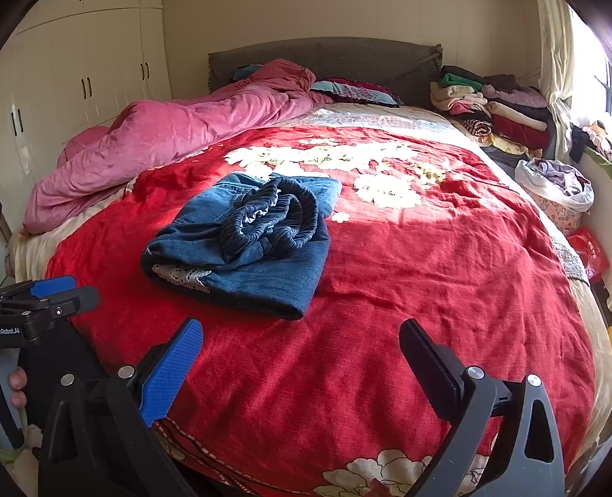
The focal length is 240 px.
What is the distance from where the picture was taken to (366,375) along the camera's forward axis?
15.8 centimetres

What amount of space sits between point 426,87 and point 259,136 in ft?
5.595

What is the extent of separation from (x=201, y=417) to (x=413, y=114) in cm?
153.5

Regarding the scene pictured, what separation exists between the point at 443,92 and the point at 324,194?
1.735 metres

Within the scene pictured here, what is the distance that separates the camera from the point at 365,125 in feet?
2.658

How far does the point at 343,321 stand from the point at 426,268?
10.8 centimetres

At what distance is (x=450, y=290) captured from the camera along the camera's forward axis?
209 millimetres

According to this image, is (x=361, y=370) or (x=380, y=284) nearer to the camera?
(x=361, y=370)

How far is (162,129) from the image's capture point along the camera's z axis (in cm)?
49.8

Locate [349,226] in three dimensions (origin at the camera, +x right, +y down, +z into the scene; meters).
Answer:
(0.053, -0.027, 0.293)

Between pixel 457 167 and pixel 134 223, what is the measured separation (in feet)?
2.200

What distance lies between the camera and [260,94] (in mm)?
865

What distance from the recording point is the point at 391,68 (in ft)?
4.918

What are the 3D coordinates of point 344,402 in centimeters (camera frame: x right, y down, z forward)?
(2.8, 10.9, 14.7)

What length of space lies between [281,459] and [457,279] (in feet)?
0.755

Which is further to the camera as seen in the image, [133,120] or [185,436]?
[133,120]

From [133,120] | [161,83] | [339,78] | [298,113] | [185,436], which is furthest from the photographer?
[161,83]

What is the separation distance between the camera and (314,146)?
21.08 inches

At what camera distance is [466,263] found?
0.231 metres

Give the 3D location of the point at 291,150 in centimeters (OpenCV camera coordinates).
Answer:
(-3.1, -21.8, 51.0)

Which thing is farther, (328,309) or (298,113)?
(298,113)

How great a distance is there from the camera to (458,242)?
0.835 feet

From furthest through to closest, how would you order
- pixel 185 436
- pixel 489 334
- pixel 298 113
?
pixel 298 113 → pixel 489 334 → pixel 185 436
